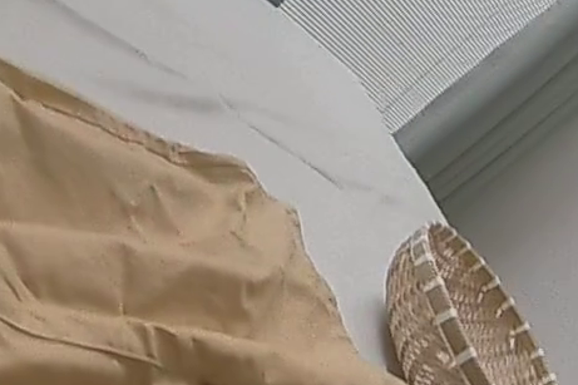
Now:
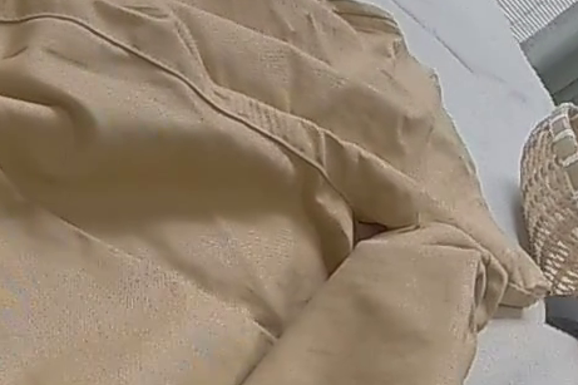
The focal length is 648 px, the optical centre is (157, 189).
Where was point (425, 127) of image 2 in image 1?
[275, 282]
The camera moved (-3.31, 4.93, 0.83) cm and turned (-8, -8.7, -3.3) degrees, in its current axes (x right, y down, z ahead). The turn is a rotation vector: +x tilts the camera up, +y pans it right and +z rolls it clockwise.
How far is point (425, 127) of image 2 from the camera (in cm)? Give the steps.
Match in image 1: (275, 282)
Lens distortion: too large to triangulate
Depth: about 38.4 cm
